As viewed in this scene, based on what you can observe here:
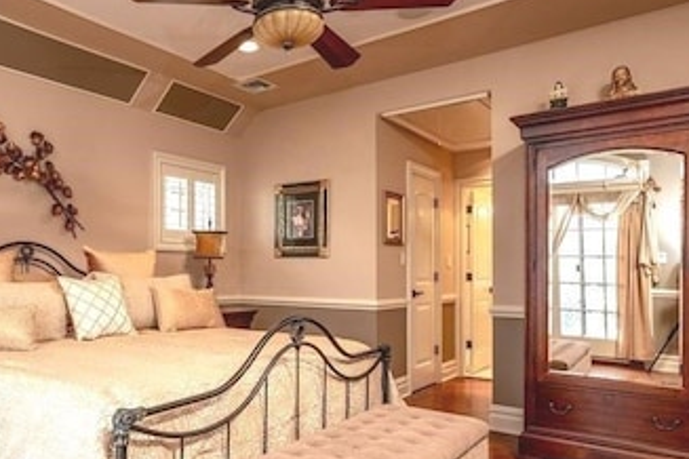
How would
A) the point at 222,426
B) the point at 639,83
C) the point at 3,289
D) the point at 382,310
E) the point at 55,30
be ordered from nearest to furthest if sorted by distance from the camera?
the point at 222,426 < the point at 3,289 < the point at 55,30 < the point at 639,83 < the point at 382,310

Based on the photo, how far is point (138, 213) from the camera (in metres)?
4.39

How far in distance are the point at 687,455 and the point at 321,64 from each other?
333 cm

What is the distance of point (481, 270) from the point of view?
689cm

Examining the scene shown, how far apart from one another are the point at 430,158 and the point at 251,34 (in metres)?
3.84

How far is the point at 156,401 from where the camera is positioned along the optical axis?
1757 millimetres

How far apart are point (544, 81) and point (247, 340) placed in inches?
107

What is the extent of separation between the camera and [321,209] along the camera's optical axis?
5101mm

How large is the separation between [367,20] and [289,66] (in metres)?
0.87

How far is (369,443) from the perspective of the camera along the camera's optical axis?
2187 mm

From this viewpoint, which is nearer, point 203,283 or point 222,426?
point 222,426

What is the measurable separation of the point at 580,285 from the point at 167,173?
3.19 metres

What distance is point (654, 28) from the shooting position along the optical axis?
4.05 m

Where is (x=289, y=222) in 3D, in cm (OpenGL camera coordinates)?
(-56, 6, -524)

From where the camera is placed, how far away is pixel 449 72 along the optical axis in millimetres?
4665

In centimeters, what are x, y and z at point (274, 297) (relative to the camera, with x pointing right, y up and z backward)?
(-71, -67, -530)

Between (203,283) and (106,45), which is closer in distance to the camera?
(106,45)

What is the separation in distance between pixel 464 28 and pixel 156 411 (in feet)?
10.7

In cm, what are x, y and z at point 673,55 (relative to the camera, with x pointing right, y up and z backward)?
(186, 101, -400)

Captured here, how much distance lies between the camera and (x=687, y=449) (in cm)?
334

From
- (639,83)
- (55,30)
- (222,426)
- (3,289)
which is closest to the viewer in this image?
(222,426)

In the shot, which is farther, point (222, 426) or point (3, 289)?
point (3, 289)

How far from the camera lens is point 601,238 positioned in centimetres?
367
